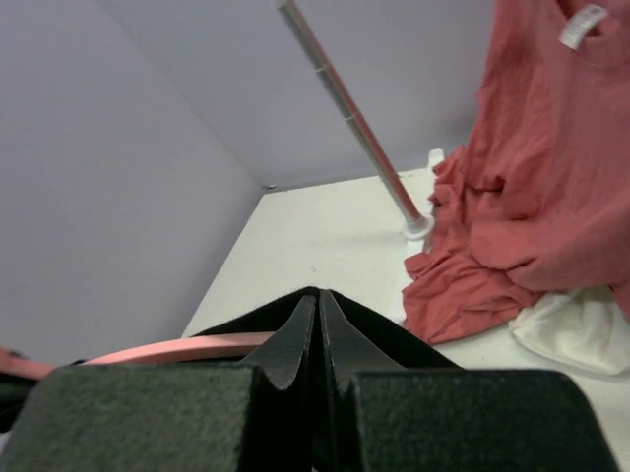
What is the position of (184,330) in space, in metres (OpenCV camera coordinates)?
(-0.316, 0.204, 0.883)

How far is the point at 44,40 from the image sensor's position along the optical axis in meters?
0.72

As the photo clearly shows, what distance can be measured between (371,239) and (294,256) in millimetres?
180

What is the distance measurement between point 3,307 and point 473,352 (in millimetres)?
763

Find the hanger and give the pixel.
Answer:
[188, 348]

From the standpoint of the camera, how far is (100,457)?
0.03m

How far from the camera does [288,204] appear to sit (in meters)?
0.96

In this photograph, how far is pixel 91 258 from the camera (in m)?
0.77

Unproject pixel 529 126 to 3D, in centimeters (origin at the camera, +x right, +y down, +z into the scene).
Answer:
(26.3, -14.7, 48.9)

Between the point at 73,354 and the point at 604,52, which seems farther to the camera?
the point at 73,354

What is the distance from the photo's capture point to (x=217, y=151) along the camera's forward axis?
1.01 meters

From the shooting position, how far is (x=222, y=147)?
1022mm

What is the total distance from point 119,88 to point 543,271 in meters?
0.87

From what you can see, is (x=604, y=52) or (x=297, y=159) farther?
(x=297, y=159)

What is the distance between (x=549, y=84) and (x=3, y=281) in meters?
0.88

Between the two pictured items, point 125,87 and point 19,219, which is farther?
point 125,87

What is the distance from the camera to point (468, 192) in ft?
2.06

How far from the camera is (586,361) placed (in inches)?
15.79
